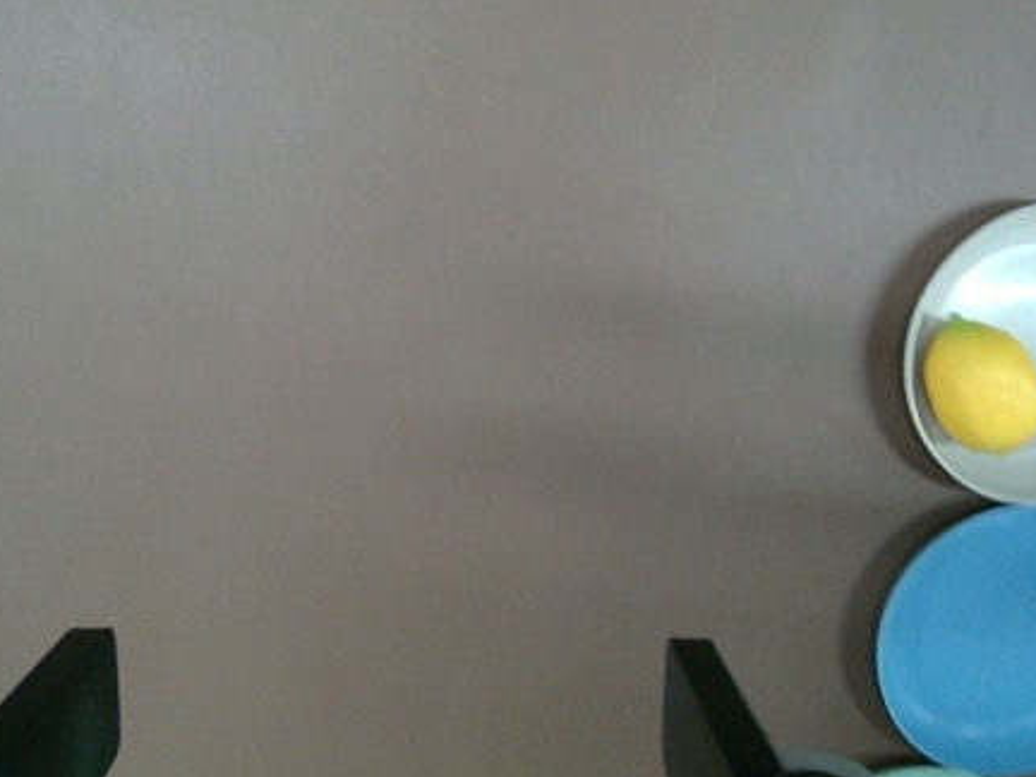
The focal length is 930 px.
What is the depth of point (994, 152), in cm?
59.7
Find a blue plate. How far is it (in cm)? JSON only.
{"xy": [1015, 643], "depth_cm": 64.0}
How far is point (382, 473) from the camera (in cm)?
59.9
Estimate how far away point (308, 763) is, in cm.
62.6
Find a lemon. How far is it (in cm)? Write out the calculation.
Location: (984, 382)
Opposite edges: (958, 442), (1011, 337)
Size in pixels = √((1011 − 958)² + (442 − 337)²) = 118 px
True size ≈ 7.2 cm
Depth = focal length × true size ÷ size in pixels = 930 × 7.2 ÷ 118 = 56.7 cm
